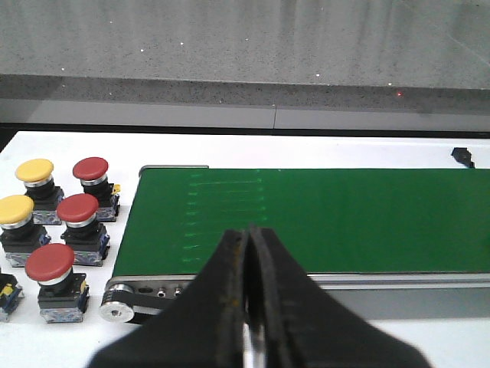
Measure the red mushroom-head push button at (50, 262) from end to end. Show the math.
True size ~ 3.6 cm
Endpoints: (40, 283), (60, 243)
Size in pixels = sqrt((60 - 40)**2 + (283 - 243)**2) = 45 px
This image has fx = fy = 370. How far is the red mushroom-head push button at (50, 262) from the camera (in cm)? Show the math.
Distance = focal length * true size / size in pixels = 370 * 3.6 / 45 = 29.6 cm
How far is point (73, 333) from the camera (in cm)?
34.8
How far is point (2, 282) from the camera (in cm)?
34.3
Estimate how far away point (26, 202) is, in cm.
37.4
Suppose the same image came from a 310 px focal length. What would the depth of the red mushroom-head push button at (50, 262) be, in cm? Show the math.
Distance = focal length * true size / size in pixels = 310 * 3.6 / 45 = 24.8 cm
